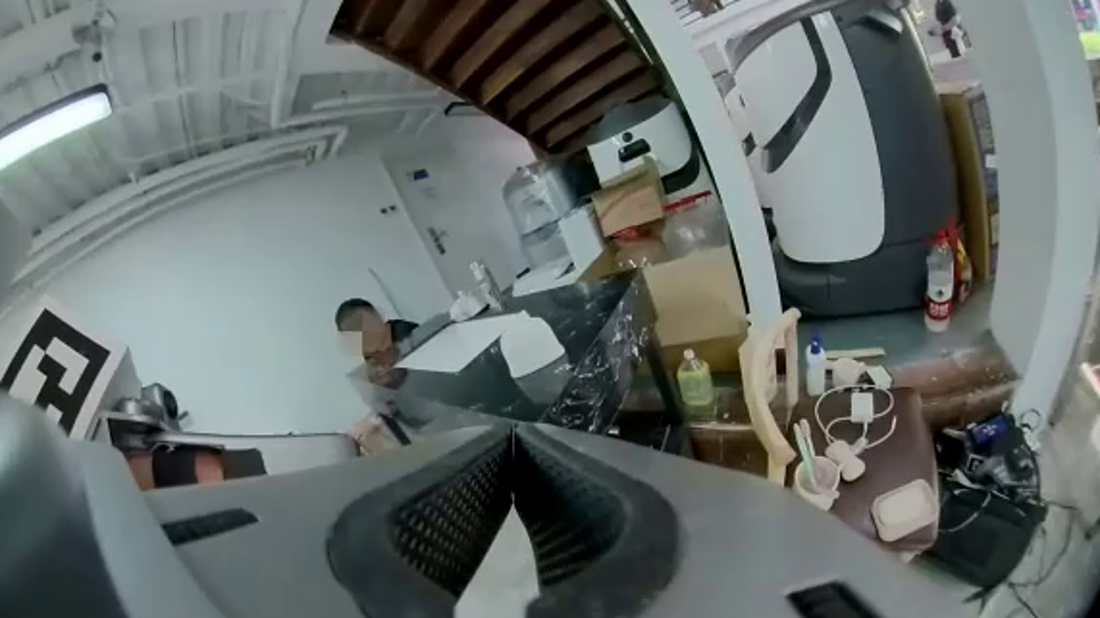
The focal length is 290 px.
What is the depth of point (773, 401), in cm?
68.2
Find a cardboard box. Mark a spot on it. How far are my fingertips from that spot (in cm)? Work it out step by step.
Where the fingertips would meet: pixel (494, 417), depth ≈ 10.7 cm
Cardboard box: pixel (632, 199), depth ≈ 126.6 cm
Ahead = object depth - fingertip depth = 126.6 - 10.7 = 115.9 cm
Right of the fingertips ≈ 56.5 cm
Down from the fingertips ≈ -43.5 cm
Total distance = sqrt(ahead^2 + right^2 + down^2) = sqrt(115.9^2 + 56.5^2 + (-43.5)^2) = 136.1 cm
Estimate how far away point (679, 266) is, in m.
0.82
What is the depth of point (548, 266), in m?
1.76
